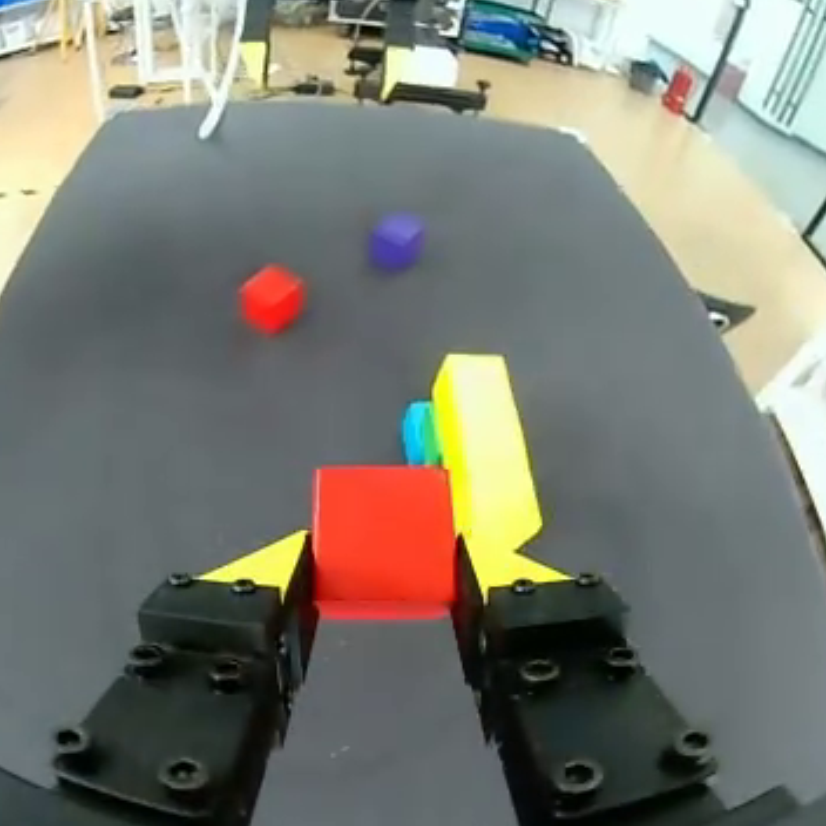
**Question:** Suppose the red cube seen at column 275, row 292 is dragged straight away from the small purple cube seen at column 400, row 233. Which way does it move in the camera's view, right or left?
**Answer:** left

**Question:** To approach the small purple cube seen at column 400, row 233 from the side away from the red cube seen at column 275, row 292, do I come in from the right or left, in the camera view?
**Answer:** right

